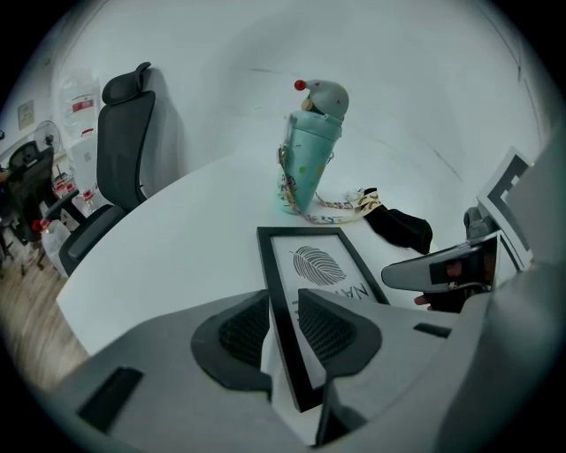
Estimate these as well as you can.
Depth to the point at <285, 148>, please. Answer in cm. Round it. Reply in plain English.
Answer: 18 cm or so.
does the camera sit more than 80 cm from the point at <370, 129>
(yes/no)
Answer: No
Estimate the camera's range to the point at <177, 304>. Answer in cm. Round it. Reply in plain English.
Answer: It's about 10 cm away.
What's the range from the camera to the point at <183, 159>? Answer in cm. Round it. Reply in plain English.
Answer: Approximately 51 cm.
What's the distance to the point at <374, 189> from the camera position? Answer in cm. Round it. Reply in plain English.
Answer: 35 cm.
Say which is more distant from the camera: the point at <158, 237> or the point at <395, 183>. Reply in plain English.
Answer: The more distant is the point at <395, 183>.
Please determine how far apart the point at <285, 148> and the point at <395, 183> are. Answer in cm. Round it. Reply in plain English.
Answer: ~53 cm
